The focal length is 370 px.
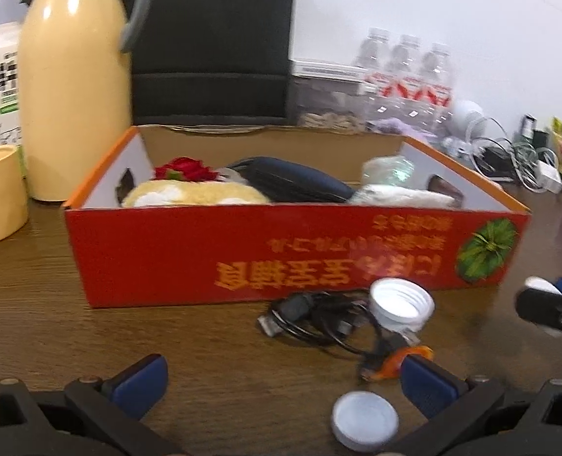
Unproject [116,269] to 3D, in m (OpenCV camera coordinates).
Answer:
(-0.096, 0.023, 0.198)

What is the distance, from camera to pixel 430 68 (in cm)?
59.1

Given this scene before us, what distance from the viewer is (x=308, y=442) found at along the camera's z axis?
0.470ft

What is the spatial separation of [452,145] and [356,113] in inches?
10.20

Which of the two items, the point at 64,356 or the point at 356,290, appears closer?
the point at 64,356

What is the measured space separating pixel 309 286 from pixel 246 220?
0.212ft

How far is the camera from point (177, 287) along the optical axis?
21.3 centimetres

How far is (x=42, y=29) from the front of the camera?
275 mm

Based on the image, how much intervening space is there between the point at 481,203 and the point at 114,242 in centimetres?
29.7

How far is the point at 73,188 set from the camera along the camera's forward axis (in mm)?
349

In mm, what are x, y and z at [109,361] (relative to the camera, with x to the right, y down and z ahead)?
(-94, 71, 174)

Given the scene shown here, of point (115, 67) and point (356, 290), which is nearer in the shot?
point (356, 290)

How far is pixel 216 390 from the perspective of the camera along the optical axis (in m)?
0.166

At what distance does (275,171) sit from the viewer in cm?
25.5

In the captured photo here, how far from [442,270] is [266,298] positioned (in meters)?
0.129

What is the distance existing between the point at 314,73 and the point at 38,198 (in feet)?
1.212

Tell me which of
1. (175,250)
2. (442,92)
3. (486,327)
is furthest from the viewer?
(442,92)

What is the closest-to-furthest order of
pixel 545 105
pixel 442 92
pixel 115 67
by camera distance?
pixel 115 67 → pixel 442 92 → pixel 545 105

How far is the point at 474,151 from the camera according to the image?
655 millimetres

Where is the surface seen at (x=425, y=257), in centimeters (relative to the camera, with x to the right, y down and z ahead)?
(9.9, 1.9, 23.7)

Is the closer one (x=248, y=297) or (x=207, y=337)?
(x=207, y=337)

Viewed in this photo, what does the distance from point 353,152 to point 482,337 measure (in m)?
0.280

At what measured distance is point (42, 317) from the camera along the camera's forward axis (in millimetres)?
198
